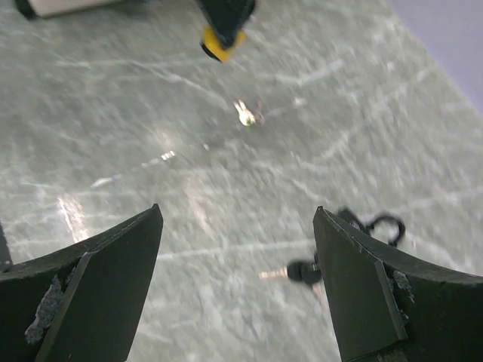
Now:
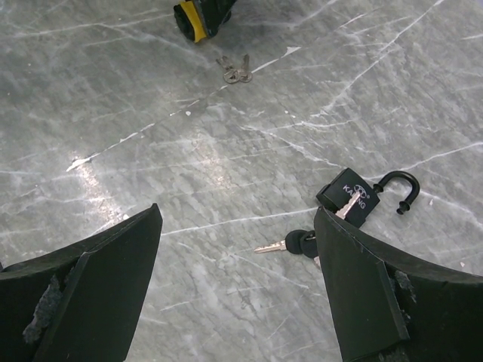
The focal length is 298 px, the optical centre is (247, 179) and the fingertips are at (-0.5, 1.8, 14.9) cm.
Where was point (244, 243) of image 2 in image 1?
[250, 268]
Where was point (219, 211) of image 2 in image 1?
[228, 237]
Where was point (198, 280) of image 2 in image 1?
[204, 300]
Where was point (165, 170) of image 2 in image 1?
[182, 195]
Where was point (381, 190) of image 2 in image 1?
[372, 228]
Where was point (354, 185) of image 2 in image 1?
[349, 220]
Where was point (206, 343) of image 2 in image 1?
out of view
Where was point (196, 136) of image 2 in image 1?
[212, 167]
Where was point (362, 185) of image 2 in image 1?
[357, 222]
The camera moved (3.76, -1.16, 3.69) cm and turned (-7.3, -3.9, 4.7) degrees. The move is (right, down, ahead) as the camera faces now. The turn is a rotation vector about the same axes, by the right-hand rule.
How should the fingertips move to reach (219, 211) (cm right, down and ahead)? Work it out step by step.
Same point in image 1: (228, 237)
Lens distortion: small
Without the rotation = (228, 237) rotated by (7.3, 3.9, -4.7) degrees = (252, 199)
Shift in x = 252 - 219 = 33 px
Pixels from centre = 252 - 247 = 5 px
Depth = (focal length * move right - pixels from centre * move ahead) / shift = (298 * 3.76 - 5 * 3.69) / 33 = (1120.48 - 18.45) / 33 = 1102.03 / 33 = 33.4 cm
Right of the camera = (x - centre x) * depth / focal length = (219 - 247) * 33.4 / 298 = -3.1 cm
Down from the camera = (y - centre y) * depth / focal length = (211 - 179) * 33.4 / 298 = 3.6 cm
Offset = (right, down, depth) - fingertips = (-3.1, 3.6, 33.4) - (-0.5, 1.8, 14.9) = (-2.6, 1.8, 18.5) cm
Would closing now pinch that exact spot? no
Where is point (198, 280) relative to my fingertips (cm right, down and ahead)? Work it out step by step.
Same point in image 1: (204, 300)
Lens distortion: small
Without the rotation = (204, 300) rotated by (7.3, 3.9, -4.7) degrees = (234, 259)
Shift in x = 234 - 198 = 36 px
Pixels from centre = 234 - 247 = -13 px
Depth = (focal length * move right - pixels from centre * move ahead) / shift = (298 * 3.76 - (-13) * 3.69) / 36 = (1120.48 - (-47.97)) / 36 = 1168.45 / 36 = 32.5 cm
Right of the camera = (x - centre x) * depth / focal length = (198 - 247) * 32.5 / 298 = -5.3 cm
Down from the camera = (y - centre y) * depth / focal length = (280 - 179) * 32.5 / 298 = 11.0 cm
Offset = (right, down, depth) - fingertips = (-5.3, 11.0, 32.5) - (-0.5, 1.8, 14.9) = (-4.8, 9.2, 17.6) cm
Would closing now pinch that exact spot? no
